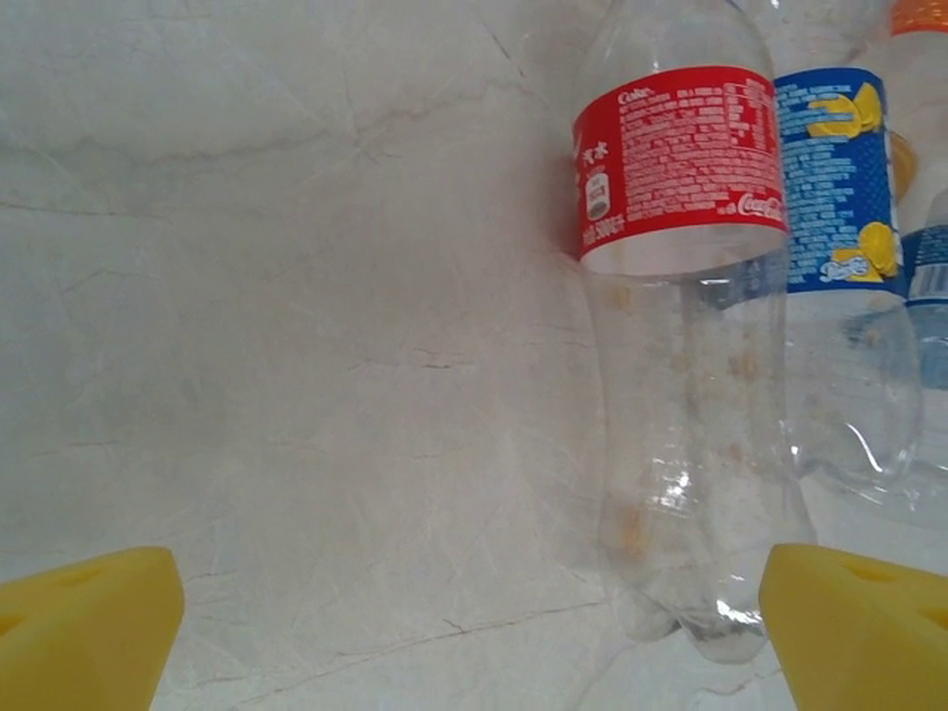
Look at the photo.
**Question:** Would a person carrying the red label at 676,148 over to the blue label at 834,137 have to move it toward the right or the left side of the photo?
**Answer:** Right

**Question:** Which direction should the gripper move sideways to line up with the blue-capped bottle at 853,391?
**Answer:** Right

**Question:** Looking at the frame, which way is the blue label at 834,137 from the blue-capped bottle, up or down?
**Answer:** Up

